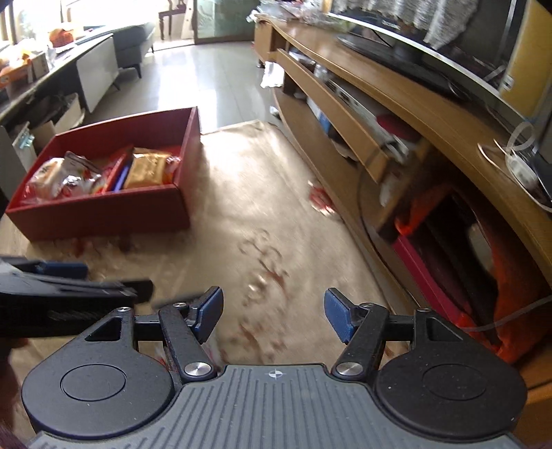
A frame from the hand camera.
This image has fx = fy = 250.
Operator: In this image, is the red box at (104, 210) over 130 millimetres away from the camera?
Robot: Yes.
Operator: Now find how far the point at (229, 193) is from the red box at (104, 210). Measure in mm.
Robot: Roughly 158 millimetres.
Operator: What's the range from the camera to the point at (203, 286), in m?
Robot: Roughly 0.251 metres from the viewpoint.
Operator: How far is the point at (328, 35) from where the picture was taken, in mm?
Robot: Around 706 millimetres.
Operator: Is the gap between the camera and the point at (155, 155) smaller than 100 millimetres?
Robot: No.
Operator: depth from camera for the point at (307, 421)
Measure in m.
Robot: Close to 0.040 metres.
